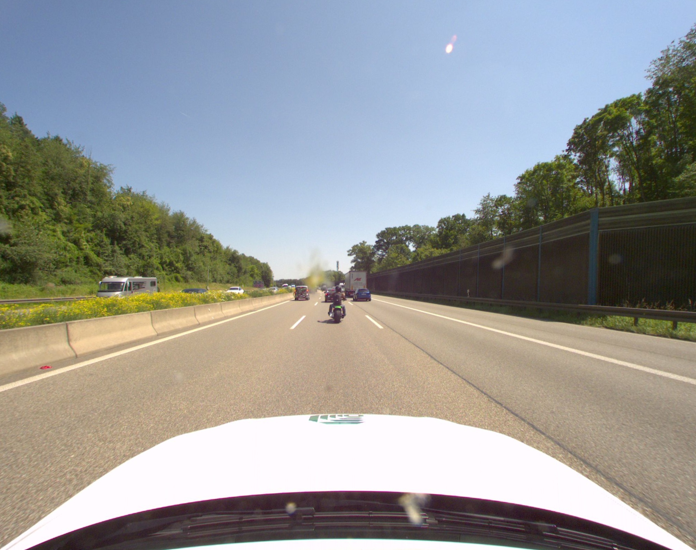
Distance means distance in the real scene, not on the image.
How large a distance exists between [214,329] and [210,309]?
138 inches

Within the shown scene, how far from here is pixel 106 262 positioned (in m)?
48.8

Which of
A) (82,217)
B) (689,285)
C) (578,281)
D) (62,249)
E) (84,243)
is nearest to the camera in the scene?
(689,285)

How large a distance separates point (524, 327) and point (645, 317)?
3.50 metres

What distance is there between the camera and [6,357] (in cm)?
579

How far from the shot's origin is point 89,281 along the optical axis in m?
42.8

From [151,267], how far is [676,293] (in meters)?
71.9

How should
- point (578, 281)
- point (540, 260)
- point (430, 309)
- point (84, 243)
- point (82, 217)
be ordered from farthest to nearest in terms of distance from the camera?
point (82, 217) > point (84, 243) > point (430, 309) > point (540, 260) > point (578, 281)

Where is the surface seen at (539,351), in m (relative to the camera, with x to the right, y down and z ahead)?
(4.39, 1.75, 7.90)

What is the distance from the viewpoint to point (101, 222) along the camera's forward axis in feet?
179

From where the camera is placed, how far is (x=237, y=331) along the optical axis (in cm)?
1163

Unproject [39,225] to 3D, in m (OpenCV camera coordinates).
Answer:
(-33.46, -5.26, 34.93)

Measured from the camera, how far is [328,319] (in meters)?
16.4

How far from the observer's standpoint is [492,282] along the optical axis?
2489 centimetres

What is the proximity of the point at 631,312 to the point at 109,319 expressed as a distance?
16.5 m

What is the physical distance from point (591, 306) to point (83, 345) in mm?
16903

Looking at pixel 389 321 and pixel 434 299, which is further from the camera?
pixel 434 299

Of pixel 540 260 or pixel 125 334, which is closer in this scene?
pixel 125 334

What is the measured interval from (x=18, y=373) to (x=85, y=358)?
1.52m

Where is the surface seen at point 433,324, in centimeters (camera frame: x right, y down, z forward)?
(339, 199, 1354)

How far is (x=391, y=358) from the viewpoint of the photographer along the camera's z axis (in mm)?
7225

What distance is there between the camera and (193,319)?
45.6ft

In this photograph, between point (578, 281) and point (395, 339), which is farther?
point (578, 281)
